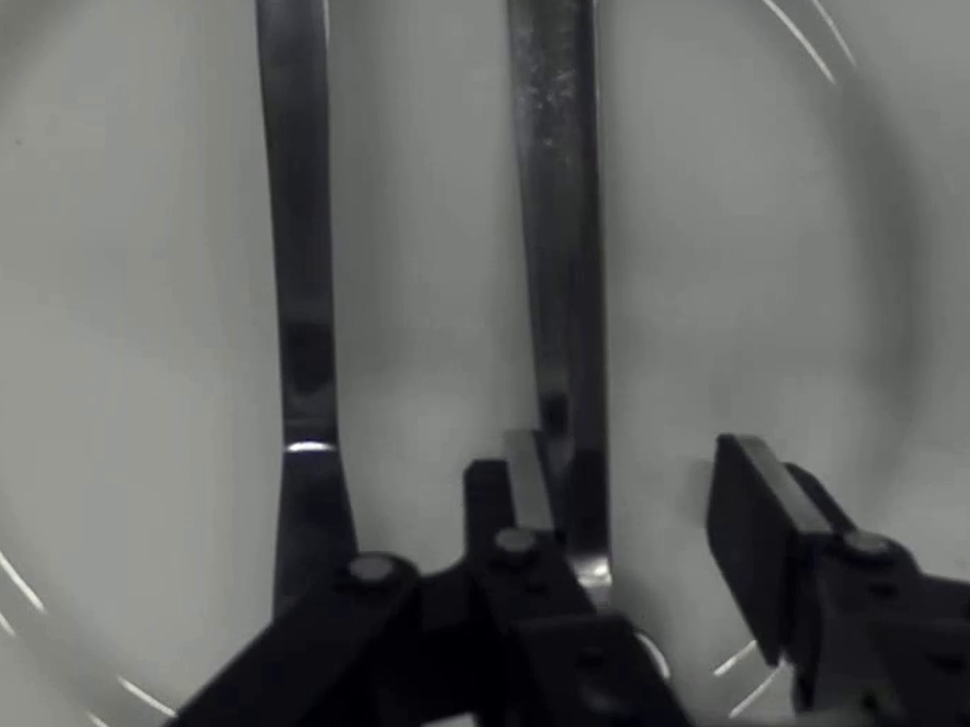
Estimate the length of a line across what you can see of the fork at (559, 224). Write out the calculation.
Physical span ≈ 1.3 cm
Opposite edges: (523, 226), (601, 222)
Span in pixels = √((601 - 523)² + (226 - 222)²) = 78 px
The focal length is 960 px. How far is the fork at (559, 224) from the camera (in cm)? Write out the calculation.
Distance = focal length · physical span / span in pixels = 960 · 1.3 / 78 = 16.0 cm
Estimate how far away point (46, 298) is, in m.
0.172
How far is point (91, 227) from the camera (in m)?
0.171
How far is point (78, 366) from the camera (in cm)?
17.2
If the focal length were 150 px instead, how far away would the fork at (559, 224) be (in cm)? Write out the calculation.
Distance = focal length · physical span / span in pixels = 150 · 1.3 / 78 = 2.5 cm
